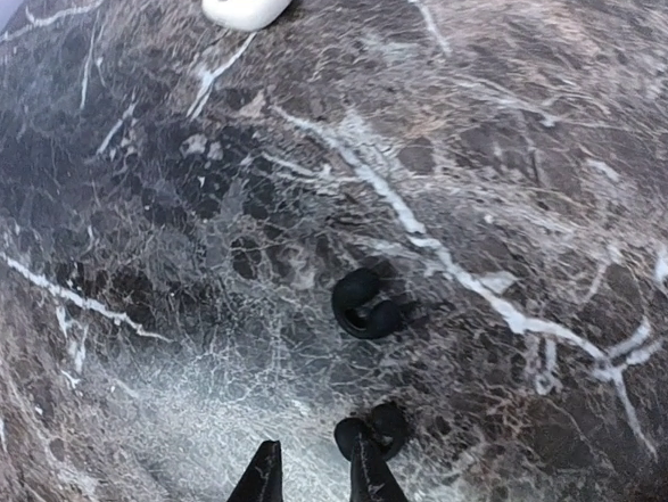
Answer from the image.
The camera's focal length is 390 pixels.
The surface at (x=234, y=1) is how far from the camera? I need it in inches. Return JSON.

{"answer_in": 6.9}

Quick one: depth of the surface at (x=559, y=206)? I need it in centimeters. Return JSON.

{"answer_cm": 13.6}

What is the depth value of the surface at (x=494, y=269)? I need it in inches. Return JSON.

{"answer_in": 5.5}

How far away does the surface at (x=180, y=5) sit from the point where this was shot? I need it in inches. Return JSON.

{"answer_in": 8.7}

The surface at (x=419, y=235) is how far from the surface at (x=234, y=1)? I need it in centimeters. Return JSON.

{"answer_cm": 15.5}

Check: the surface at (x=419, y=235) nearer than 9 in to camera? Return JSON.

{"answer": true}

